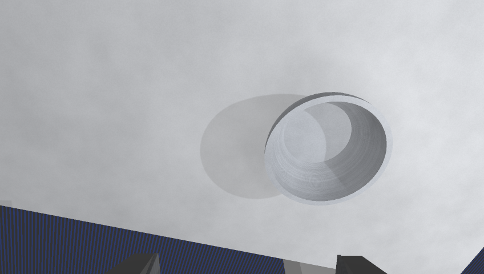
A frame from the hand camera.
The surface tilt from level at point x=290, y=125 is 1°.
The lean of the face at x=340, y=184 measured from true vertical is 20°.
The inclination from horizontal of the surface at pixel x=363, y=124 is 59°.
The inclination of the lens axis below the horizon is 62°.
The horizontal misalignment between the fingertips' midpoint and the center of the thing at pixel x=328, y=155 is 63 mm.
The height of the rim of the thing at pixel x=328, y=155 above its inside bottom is 31 mm.
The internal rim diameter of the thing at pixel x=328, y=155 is 79 mm.
